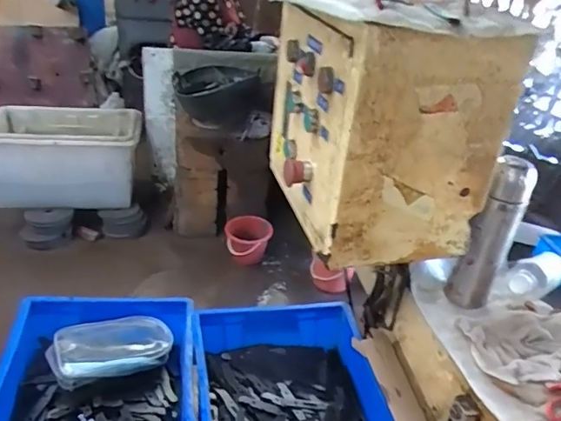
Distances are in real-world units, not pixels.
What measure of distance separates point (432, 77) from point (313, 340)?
0.618m

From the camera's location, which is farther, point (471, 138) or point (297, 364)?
point (297, 364)

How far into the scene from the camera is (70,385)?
820 millimetres

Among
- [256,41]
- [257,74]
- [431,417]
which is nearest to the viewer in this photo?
[431,417]

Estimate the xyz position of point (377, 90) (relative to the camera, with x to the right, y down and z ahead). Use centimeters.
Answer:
(9.8, -12.1, 49.3)

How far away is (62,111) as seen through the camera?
236.8 cm

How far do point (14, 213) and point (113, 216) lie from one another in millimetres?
500

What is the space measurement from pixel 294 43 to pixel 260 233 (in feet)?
5.327

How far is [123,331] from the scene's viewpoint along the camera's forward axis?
898 millimetres

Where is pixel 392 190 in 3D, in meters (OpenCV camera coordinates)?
(0.131, -0.023, 0.571)

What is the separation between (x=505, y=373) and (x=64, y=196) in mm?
2093

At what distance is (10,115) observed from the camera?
7.792 ft

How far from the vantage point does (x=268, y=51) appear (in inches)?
98.32

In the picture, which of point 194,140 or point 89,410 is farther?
point 194,140

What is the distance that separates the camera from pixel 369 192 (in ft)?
1.816

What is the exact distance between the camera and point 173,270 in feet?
7.134

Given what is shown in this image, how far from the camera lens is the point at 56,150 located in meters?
2.159

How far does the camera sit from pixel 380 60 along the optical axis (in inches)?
18.76

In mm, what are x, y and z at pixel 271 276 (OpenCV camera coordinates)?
(-39, 293, 2180)

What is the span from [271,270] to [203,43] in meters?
1.207

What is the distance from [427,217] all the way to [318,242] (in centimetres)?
14.1

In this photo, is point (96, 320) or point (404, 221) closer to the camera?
point (404, 221)

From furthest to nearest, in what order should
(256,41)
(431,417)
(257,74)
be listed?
(256,41)
(257,74)
(431,417)
